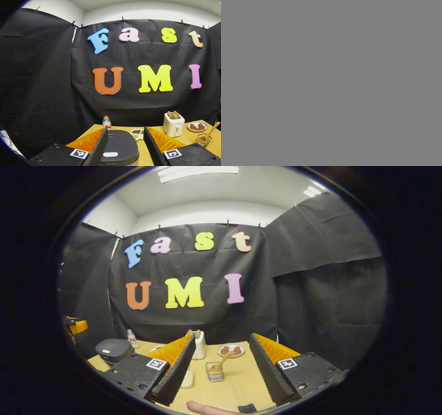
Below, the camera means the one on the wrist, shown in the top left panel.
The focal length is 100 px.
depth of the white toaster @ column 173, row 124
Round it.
roughly 48 centimeters
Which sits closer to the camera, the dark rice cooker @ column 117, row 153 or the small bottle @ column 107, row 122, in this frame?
the dark rice cooker
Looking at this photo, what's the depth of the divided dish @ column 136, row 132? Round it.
roughly 67 centimeters
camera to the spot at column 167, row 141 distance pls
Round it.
roughly 8 centimeters
